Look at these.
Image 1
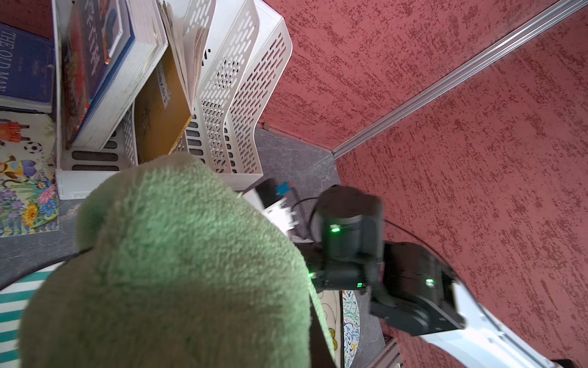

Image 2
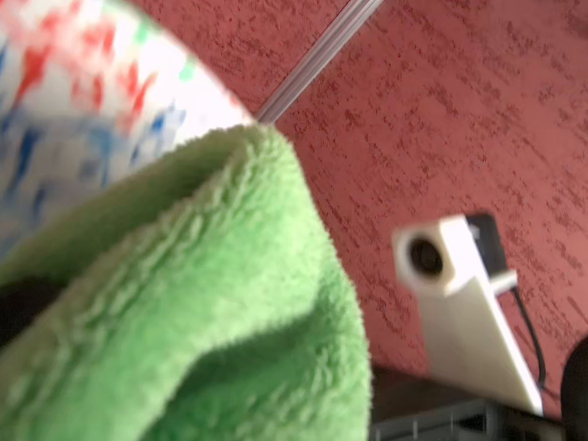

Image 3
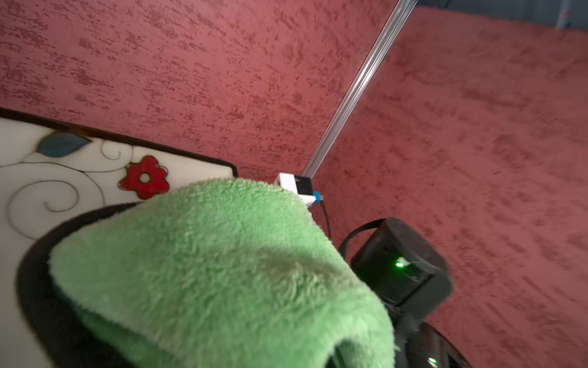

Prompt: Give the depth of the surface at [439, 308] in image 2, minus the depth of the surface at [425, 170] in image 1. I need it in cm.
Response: -56.4 cm

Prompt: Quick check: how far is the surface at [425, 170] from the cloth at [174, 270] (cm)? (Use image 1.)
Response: 86.1 cm

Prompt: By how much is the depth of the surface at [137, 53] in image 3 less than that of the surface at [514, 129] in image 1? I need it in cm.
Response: 22.7 cm

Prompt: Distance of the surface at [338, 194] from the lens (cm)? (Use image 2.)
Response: 72.1 cm

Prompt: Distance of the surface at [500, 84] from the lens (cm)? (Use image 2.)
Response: 58.2 cm

